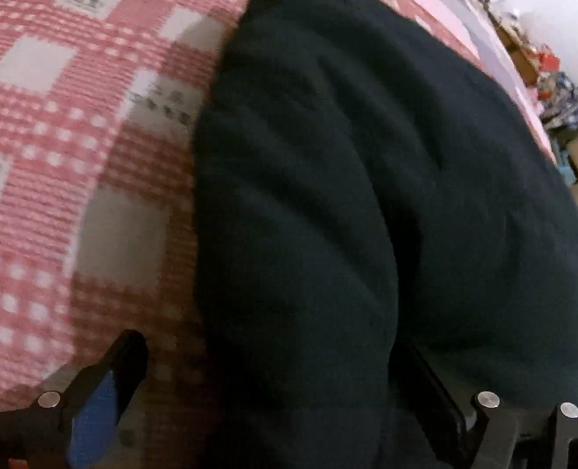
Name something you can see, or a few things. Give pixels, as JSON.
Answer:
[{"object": "red-and-white checked blanket", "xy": [27, 127]}]

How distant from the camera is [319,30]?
0.10 metres

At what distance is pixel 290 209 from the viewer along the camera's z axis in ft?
0.25

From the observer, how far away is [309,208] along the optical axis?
0.08m

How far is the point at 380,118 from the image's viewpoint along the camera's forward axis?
9.5cm

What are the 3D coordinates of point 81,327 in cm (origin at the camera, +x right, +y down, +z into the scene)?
(-6.7, 3.1, 7.1)

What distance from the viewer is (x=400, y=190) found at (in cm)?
9.4

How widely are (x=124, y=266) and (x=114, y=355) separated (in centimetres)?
3.1

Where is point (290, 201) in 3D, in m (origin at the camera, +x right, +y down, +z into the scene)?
(0.000, -0.009, 0.077)

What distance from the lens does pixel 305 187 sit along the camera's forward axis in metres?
0.08

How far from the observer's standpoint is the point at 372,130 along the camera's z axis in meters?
0.10

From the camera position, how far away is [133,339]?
0.07 metres
